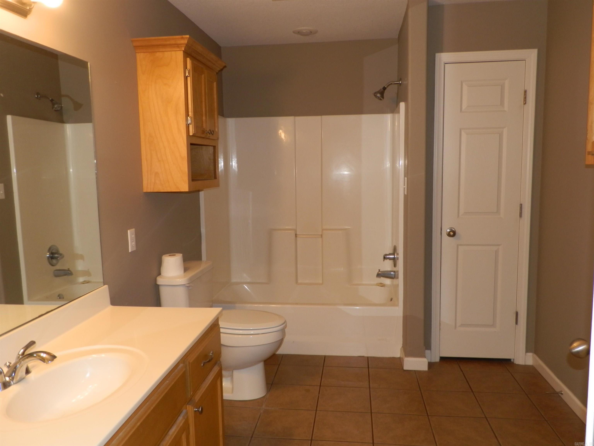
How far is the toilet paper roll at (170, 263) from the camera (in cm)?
284.5
